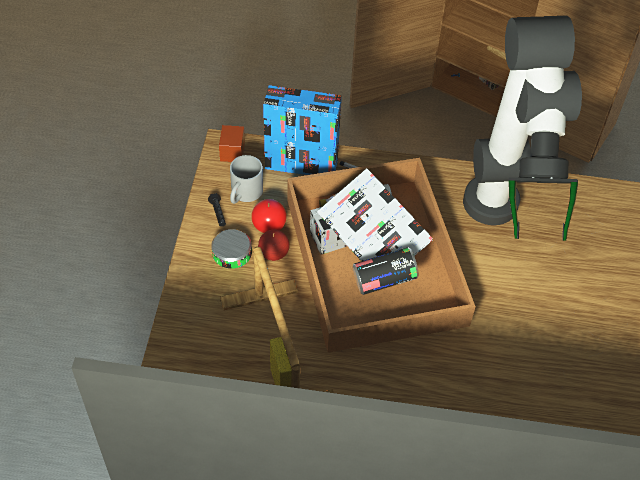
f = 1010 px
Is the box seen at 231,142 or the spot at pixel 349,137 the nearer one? the box seen at 231,142
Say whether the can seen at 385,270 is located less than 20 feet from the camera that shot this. yes
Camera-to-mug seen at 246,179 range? 7.2 feet
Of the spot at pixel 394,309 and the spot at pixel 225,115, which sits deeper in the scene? the spot at pixel 225,115
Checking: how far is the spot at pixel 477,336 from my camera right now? 6.7 feet
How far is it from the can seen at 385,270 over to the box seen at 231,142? 1.7 feet
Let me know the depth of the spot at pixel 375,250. 6.8 feet
